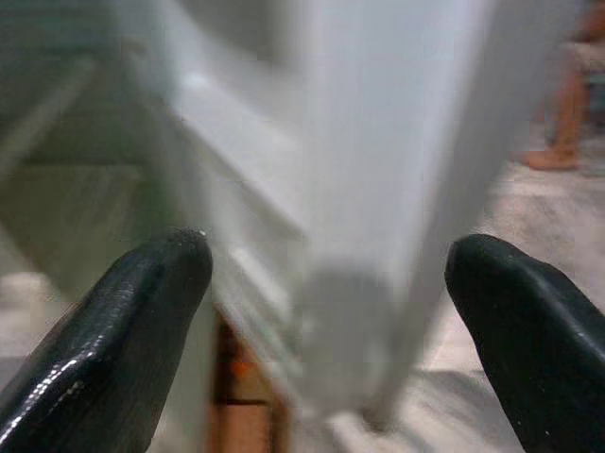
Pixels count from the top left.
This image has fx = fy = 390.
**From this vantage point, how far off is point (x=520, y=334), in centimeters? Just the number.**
7.4

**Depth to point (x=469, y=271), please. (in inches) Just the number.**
3.7

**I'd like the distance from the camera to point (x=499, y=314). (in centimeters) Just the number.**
8.1

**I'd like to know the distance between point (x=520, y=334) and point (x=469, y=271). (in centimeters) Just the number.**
2.1

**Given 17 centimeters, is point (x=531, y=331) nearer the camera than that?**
Yes.

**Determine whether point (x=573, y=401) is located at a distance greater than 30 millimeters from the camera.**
Yes.

